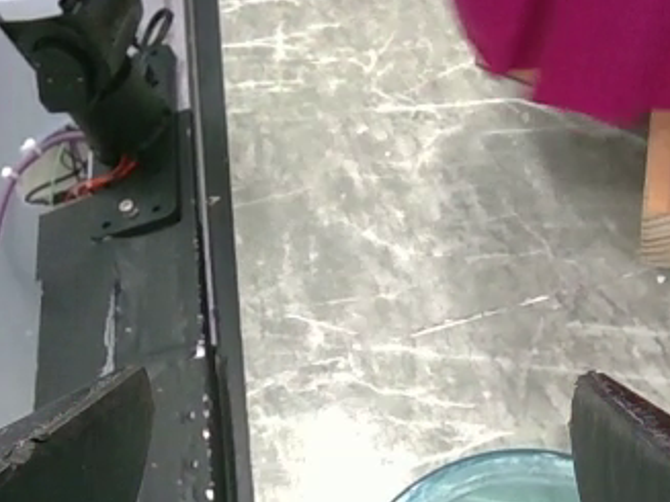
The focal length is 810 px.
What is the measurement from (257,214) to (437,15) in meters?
0.222

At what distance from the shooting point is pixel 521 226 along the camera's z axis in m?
0.502

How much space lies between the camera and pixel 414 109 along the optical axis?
0.590 m

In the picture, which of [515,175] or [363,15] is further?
[363,15]

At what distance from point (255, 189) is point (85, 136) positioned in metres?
0.142

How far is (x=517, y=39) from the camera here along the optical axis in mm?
424

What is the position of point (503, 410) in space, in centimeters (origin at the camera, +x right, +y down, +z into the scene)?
(9.3, 8.8, 43.5)

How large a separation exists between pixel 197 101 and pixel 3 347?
0.802 ft

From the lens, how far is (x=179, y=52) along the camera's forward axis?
0.713m

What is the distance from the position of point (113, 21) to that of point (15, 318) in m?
0.218

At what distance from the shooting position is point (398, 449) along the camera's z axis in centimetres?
44.0

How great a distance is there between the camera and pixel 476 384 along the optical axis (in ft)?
1.473

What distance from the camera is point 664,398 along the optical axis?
411mm

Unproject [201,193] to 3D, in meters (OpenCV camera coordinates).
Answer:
(-0.098, -0.042, 0.606)

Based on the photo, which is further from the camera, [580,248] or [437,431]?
[580,248]

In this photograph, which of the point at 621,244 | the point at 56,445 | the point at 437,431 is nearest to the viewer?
the point at 56,445

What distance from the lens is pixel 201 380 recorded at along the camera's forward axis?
505 mm

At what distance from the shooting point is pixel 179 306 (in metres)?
0.542

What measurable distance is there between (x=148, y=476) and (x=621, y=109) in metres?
0.338

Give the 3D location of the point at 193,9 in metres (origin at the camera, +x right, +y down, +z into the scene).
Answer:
(-0.127, -0.219, 0.749)

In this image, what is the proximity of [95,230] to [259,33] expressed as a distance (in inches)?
8.83

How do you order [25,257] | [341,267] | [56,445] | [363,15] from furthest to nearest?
[363,15] → [25,257] → [341,267] → [56,445]
